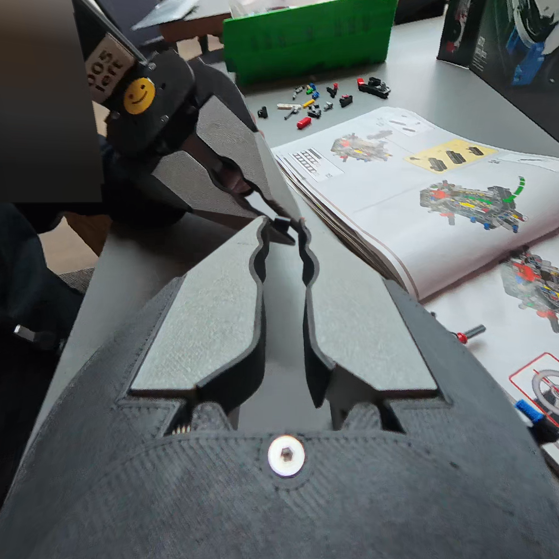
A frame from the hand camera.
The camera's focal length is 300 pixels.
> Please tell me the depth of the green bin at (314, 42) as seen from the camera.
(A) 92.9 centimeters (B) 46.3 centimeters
B
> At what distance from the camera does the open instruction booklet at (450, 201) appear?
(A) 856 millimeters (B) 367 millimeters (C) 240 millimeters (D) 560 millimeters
C
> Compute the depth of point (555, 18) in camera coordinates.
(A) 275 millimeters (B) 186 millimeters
A
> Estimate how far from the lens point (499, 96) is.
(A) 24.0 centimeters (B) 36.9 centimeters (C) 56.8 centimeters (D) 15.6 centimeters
B
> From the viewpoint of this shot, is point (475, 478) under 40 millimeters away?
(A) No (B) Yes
A
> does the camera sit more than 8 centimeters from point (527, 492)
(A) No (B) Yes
A
